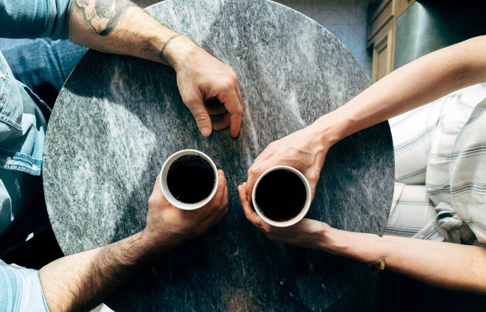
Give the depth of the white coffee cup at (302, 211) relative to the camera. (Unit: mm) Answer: Around 572 mm.
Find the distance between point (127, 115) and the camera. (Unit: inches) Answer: Around 26.5 in.
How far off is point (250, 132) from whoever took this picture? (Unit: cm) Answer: Around 67.9 cm.
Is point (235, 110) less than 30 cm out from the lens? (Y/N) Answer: N.
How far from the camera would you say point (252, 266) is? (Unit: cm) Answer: Around 66.4 cm.
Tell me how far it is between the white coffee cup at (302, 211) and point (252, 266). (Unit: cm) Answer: Around 15.4 cm.
